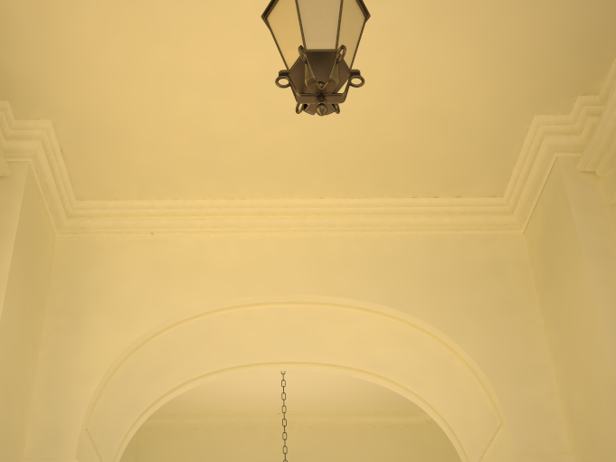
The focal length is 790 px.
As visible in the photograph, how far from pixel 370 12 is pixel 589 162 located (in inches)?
86.9

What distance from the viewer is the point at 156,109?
6822mm

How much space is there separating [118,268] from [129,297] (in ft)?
1.15

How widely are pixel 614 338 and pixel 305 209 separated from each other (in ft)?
10.1

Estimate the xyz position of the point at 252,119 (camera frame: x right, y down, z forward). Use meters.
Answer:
(-0.47, -0.92, 6.96)

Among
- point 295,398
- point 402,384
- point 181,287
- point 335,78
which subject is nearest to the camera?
point 335,78

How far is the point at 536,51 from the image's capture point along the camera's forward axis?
21.6ft

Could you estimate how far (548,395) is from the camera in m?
6.71

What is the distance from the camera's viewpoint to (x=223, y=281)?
733cm

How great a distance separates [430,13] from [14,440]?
451 centimetres

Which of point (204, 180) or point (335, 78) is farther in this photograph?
point (204, 180)

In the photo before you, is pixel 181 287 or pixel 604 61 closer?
pixel 604 61

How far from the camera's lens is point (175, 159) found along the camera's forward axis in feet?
23.8

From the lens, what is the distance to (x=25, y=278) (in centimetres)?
650

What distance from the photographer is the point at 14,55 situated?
635 centimetres

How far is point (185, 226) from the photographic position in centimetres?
761

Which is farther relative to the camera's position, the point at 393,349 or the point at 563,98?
the point at 393,349

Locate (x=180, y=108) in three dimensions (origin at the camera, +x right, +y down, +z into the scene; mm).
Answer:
(-1062, -1000, 6823)

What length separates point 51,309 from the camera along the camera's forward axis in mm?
7049

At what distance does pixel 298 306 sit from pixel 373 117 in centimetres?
181

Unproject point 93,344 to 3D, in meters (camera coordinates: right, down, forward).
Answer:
(-1.88, 0.99, 6.83)

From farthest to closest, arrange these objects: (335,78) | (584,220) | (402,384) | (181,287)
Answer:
(402,384) → (181,287) → (584,220) → (335,78)

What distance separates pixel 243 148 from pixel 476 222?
91.8 inches
